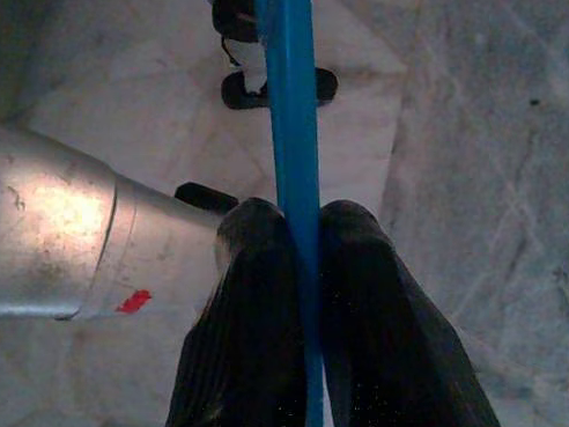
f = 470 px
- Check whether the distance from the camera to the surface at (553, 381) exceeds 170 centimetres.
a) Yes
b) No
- b) No
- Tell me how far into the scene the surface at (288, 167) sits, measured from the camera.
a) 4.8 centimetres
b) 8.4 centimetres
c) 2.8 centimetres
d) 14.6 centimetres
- b) 8.4 centimetres
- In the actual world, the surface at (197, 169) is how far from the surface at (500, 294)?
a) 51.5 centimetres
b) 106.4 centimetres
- a) 51.5 centimetres
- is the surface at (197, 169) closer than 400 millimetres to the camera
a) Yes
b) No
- b) No
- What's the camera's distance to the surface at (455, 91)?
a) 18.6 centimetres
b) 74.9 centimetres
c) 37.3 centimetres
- b) 74.9 centimetres
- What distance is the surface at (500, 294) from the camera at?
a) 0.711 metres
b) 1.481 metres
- a) 0.711 metres
